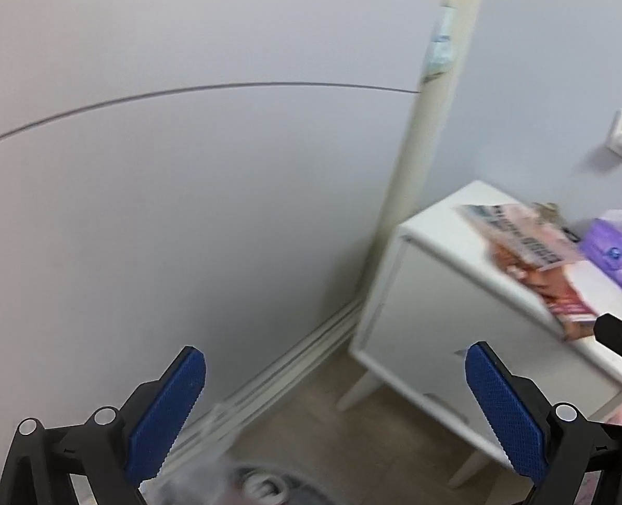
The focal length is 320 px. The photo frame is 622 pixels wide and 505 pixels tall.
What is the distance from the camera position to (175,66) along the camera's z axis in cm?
20.8

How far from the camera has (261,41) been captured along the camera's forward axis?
25.2 cm

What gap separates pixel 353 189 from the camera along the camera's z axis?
54.5 cm

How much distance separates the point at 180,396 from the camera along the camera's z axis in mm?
86

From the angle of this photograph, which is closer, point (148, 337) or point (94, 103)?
point (94, 103)

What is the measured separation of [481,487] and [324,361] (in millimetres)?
537

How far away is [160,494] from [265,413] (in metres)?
0.38

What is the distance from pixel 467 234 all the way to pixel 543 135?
0.33 metres

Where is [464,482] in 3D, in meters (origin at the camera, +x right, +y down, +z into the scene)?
(0.343, 0.534, 0.535)

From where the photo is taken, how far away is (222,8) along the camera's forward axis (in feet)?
0.66

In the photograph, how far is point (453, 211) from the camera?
1.420 ft

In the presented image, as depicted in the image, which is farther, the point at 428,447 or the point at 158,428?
the point at 428,447

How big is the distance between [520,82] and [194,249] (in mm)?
631

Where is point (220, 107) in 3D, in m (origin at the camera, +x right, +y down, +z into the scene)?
(-0.085, -0.132, 0.265)

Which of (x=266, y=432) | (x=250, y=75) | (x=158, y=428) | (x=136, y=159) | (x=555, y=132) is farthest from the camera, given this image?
(x=266, y=432)

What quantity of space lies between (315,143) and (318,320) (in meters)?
0.45

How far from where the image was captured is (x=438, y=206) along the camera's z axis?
440mm

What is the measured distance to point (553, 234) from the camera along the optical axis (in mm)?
418

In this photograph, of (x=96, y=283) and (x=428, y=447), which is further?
(x=428, y=447)

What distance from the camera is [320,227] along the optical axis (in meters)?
0.52

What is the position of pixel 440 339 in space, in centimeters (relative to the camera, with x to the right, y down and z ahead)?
(17.6, 12.0, 40.1)

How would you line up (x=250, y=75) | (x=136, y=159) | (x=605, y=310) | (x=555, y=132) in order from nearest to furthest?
(x=136, y=159)
(x=250, y=75)
(x=605, y=310)
(x=555, y=132)

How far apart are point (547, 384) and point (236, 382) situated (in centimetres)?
53.3
